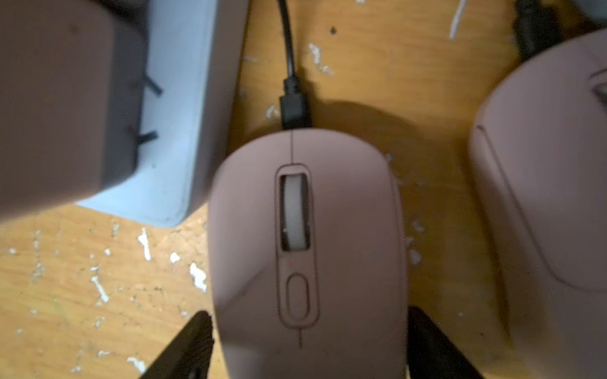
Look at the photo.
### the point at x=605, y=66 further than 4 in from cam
No.

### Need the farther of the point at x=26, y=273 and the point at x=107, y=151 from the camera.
The point at x=26, y=273.

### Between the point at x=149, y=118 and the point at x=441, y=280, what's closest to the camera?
The point at x=149, y=118.

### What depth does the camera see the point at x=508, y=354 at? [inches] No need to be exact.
4 in.

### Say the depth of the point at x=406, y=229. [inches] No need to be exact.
4 in.

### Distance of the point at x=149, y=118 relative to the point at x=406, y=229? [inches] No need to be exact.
3 in.

